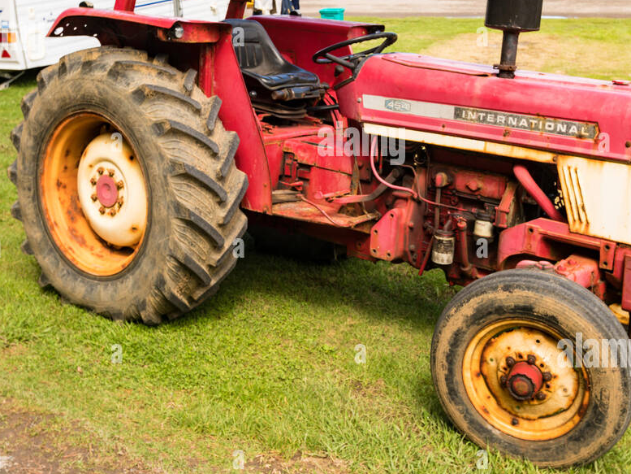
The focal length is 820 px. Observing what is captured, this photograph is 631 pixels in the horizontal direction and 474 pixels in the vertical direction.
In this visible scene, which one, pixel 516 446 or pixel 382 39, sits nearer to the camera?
pixel 516 446

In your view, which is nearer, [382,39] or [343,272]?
[382,39]

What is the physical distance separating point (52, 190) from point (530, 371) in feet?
9.52

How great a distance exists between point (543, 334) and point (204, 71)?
7.45 ft

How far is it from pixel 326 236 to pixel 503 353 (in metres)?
1.42

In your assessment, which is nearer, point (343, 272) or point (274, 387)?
point (274, 387)

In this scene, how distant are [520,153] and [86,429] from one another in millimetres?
2204

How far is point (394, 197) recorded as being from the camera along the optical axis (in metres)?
4.24

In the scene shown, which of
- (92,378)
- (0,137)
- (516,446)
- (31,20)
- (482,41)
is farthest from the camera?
(482,41)

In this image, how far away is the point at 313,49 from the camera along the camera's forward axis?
211 inches

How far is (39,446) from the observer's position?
3.44m

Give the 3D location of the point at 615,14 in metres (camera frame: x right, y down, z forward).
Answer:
(6.86, -5.08, 18.11)

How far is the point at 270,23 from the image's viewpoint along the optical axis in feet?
17.9

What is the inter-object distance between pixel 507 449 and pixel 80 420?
179cm

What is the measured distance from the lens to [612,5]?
65.4 ft

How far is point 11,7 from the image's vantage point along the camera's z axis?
11.6m

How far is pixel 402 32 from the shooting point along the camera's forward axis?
15879mm

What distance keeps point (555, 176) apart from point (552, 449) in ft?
3.99

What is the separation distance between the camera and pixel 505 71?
364cm

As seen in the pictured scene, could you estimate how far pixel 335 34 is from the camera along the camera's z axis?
17.3ft

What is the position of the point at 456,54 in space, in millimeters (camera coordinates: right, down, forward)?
(2343, -3029, 13332)

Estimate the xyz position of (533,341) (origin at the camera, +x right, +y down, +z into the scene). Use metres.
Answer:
(0.87, 0.42, 3.27)

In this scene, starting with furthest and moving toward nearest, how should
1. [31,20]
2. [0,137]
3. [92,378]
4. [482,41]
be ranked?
[482,41] → [31,20] → [0,137] → [92,378]
